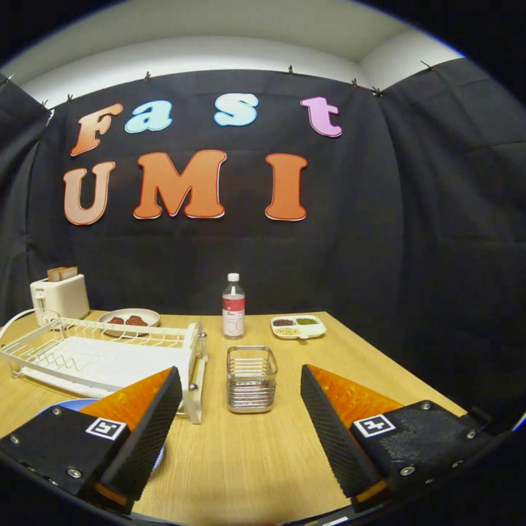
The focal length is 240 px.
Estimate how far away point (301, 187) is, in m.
0.818
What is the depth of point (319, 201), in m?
0.826
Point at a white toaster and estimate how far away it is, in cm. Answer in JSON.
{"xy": [59, 296], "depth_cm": 55.6}
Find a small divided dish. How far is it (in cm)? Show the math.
Position in the image: (298, 325)
Edges: (270, 327), (326, 327)
Size in the image = 326 - 270 = 56 px
Real size ≈ 15.9 cm
Depth = focal length * real size / size in the image = 240 * 15.9 / 56 = 68.1 cm
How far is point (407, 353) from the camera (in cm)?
76.9
